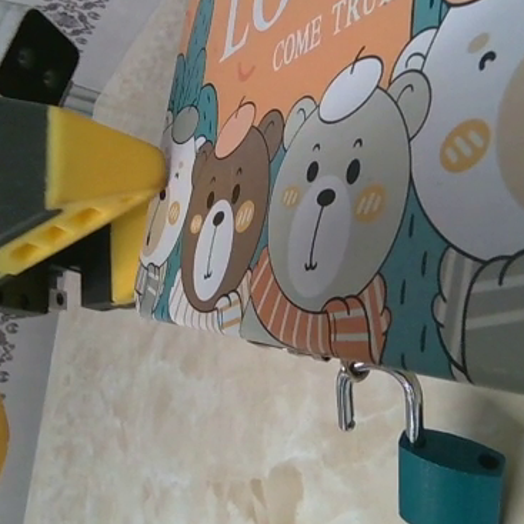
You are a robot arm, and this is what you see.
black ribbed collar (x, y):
not in frame
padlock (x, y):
(451,486)
